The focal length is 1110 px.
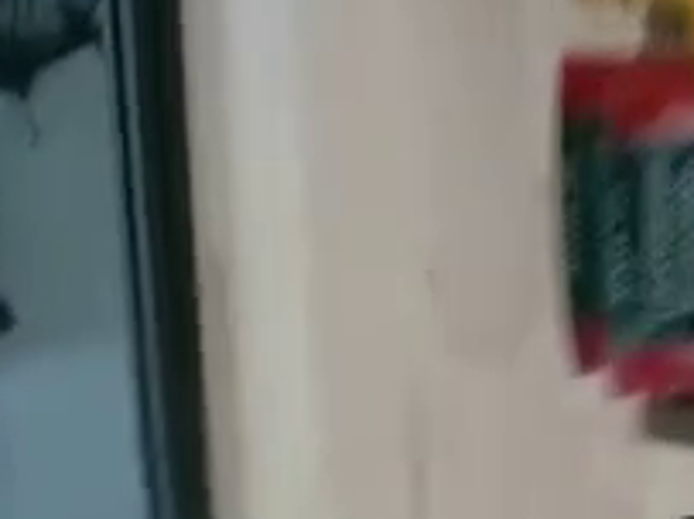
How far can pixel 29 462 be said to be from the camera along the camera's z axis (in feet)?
7.456

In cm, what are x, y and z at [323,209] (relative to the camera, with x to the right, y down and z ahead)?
(-0.6, -1.7, 41.0)

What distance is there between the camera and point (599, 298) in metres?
0.241

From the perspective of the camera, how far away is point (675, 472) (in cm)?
31.0

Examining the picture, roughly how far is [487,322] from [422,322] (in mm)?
30

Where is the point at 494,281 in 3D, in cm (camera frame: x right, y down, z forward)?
(4.7, 0.7, 35.3)

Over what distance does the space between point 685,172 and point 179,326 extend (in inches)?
11.21

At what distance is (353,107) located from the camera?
1.277 feet

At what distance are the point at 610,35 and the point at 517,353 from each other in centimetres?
10.4

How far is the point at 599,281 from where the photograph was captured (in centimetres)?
24.0

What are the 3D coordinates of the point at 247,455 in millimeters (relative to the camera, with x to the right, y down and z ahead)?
(-38, 81, 469)

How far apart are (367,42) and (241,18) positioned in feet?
0.217

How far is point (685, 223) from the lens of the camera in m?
0.227

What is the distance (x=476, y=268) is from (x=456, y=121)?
47 mm

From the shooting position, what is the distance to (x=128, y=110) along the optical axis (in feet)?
1.507

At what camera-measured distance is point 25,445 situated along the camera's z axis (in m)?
2.273

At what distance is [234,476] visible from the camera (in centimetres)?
47.8

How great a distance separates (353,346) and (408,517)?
6.5 cm
